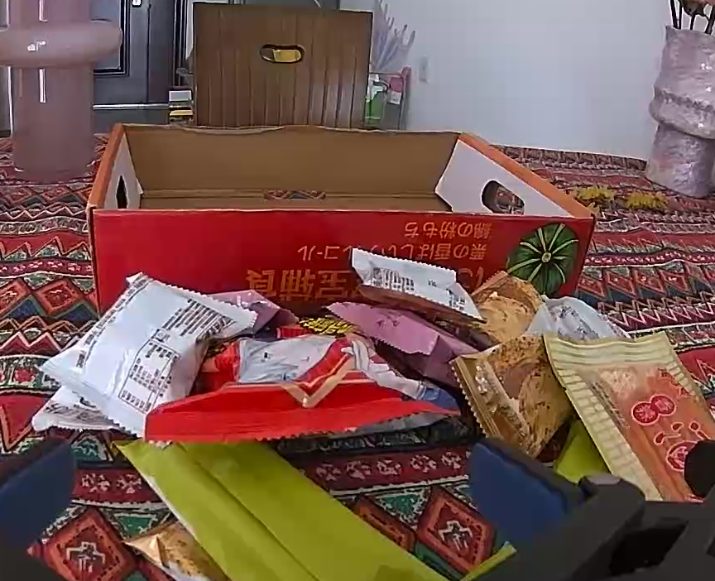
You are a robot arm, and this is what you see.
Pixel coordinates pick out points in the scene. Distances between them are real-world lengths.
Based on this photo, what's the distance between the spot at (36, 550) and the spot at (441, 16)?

202.1 centimeters

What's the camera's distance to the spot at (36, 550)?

18.5 centimeters

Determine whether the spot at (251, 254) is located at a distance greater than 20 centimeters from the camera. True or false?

True

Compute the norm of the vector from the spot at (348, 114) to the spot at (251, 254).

105.5 centimeters

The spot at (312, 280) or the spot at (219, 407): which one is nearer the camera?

The spot at (219, 407)

